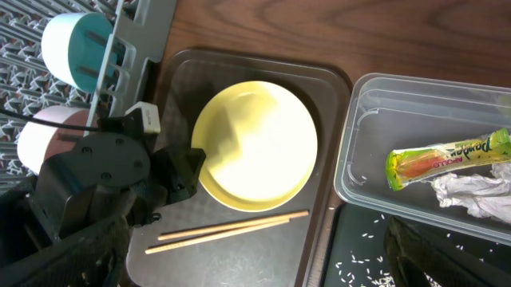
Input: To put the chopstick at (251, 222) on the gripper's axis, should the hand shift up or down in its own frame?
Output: Down
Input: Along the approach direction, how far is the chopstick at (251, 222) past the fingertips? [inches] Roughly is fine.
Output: Approx. 9 inches
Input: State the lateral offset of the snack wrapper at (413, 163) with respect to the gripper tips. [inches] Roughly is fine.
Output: Right 7 inches
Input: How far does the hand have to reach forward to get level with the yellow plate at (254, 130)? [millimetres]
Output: Approx. 291 millimetres
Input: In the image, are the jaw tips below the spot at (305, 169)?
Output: Yes
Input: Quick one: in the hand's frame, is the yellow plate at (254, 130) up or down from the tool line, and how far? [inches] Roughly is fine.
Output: Down 3 inches
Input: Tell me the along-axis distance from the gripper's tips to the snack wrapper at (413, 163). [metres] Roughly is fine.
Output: Approx. 0.20 metres
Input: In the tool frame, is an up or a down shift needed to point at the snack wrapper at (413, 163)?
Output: Down
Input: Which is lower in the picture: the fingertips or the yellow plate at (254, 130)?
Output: The fingertips
